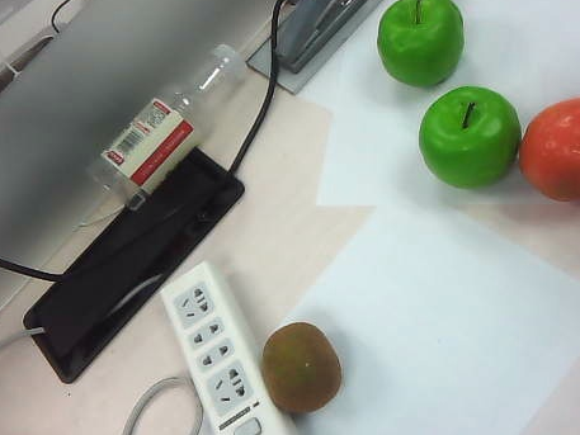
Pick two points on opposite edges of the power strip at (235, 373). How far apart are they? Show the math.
Actual size ≈ 5.7 cm
Edge pixels: (197, 389), (258, 364)
Size in the image = √((258 − 197)² + (389 − 364)²) = 66 px
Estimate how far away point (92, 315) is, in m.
0.584
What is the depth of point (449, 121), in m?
0.458
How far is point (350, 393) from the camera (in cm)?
46.9
